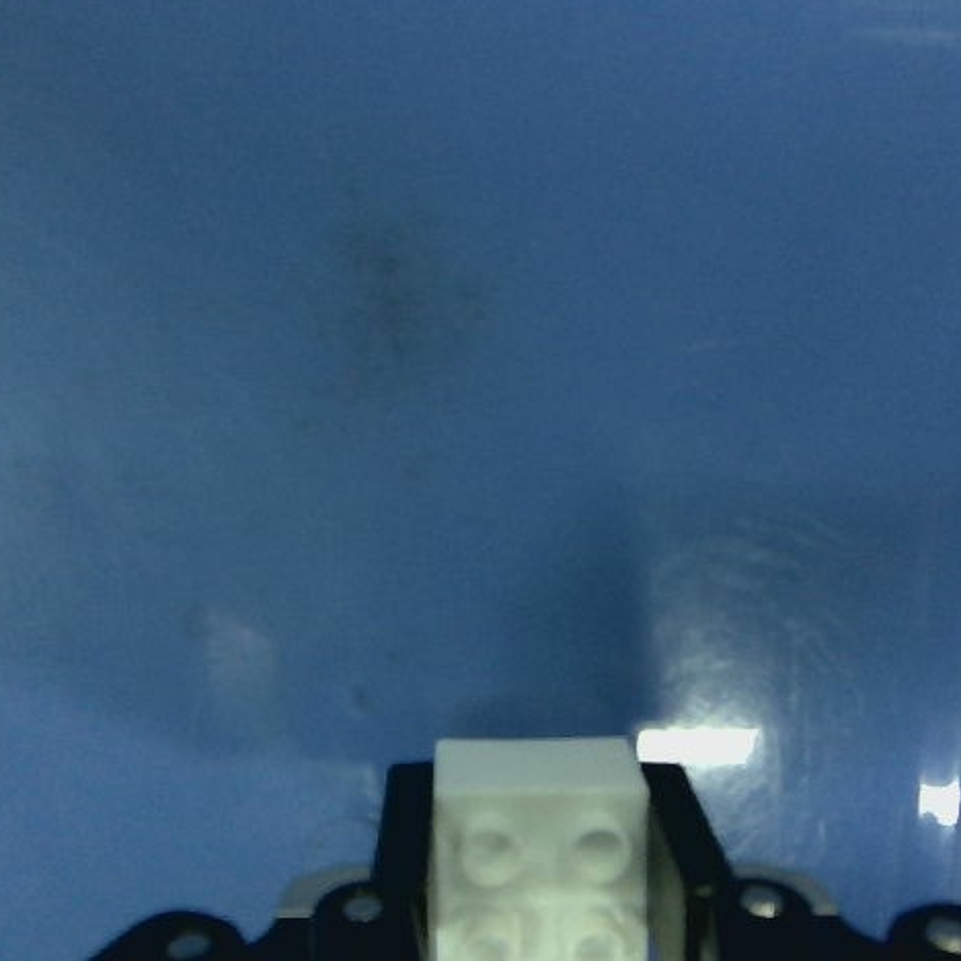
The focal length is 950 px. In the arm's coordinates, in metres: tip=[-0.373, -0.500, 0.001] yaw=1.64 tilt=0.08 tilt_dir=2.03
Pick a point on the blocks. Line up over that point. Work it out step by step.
Blocks: pixel (539, 840)
Spot straight below the gripper: (545, 813)
Gap right in the image ≈ -0.003 m
Gap up in the image ≈ 0.001 m
Image right, in the arm's axes = (cos(yaw), sin(yaw)) = (cos(1.64), sin(1.64)) = (-0.069, 0.998)
Image up, in the arm's axes = (-sin(yaw), cos(yaw)) = (-0.998, -0.069)
Move = gap right × image right + gap up × image up = -0.003 × (-0.069, 0.998) + 0.001 × (-0.998, -0.069) = (-0.001, -0.003) m
New position = tip + move = (-0.373, -0.500) + (-0.001, -0.003) = (-0.374, -0.503) m
Length of the move = √((-0.001)² + (-0.003)²) = 0.003 m
Lined up before moving (within 0.02 m)? 0.003 < 0.02, so yes
